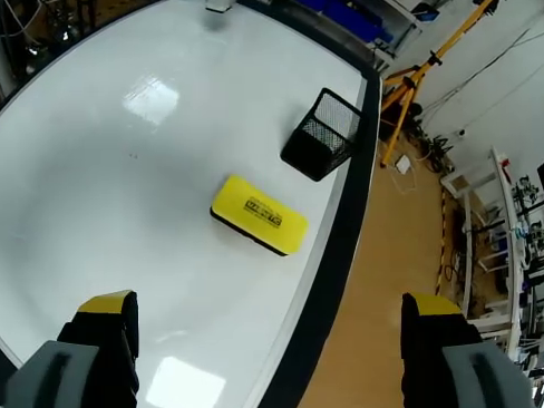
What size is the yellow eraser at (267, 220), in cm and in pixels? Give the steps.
True size ≈ 11.2 cm
Opposite edges: (218, 192), (302, 241)
Apparent size = √((302 - 218)² + (241 - 192)²) = 97 px
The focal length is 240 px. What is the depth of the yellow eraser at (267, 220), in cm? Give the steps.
Depth = focal length × true size / apparent size = 240 × 11.2 / 97 = 27.7 cm
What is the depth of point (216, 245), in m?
0.26
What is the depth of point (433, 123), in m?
2.10
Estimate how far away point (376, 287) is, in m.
1.27
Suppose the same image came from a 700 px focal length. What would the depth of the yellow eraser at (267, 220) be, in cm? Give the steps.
Depth = focal length × true size / apparent size = 700 × 11.2 / 97 = 80.8 cm
